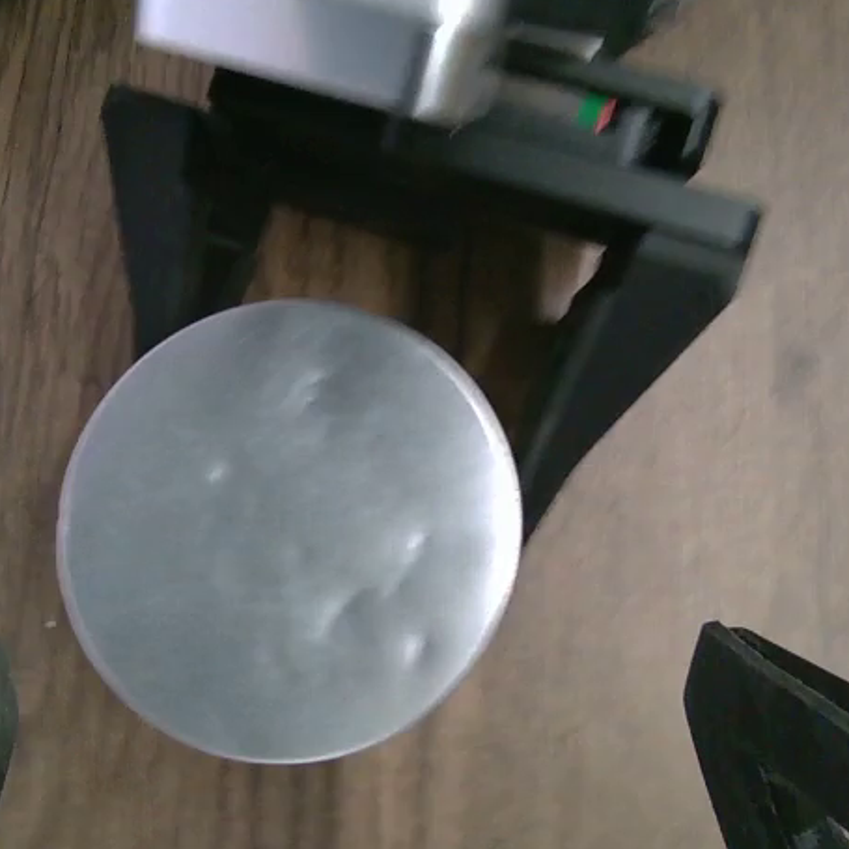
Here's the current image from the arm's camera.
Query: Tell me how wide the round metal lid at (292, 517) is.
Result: About 8.2 cm.
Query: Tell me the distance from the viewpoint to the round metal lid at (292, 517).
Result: About 13.0 cm.
